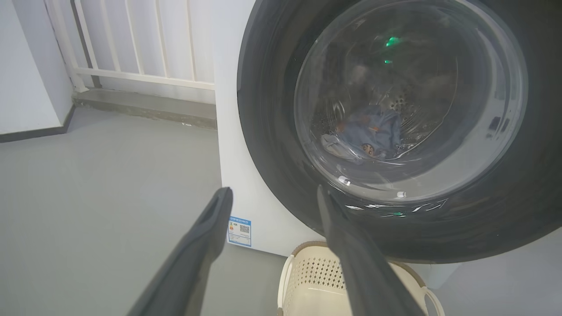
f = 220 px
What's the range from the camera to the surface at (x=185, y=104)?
133.5 cm
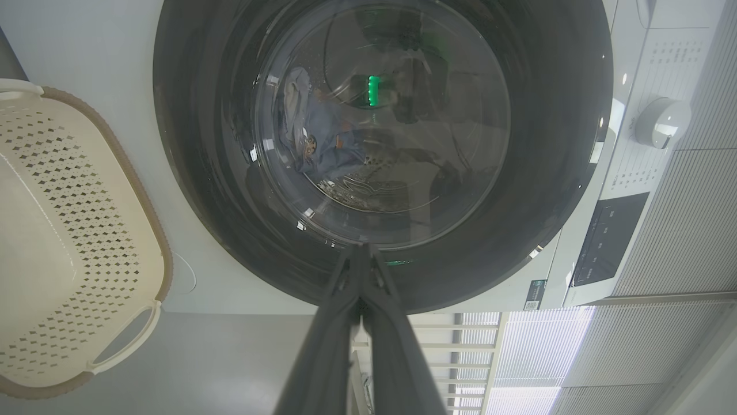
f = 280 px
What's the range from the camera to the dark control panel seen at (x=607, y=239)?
39.2 cm
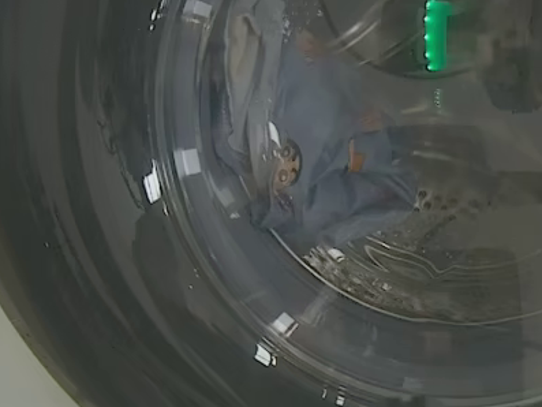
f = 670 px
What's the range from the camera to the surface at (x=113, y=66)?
34.9 cm
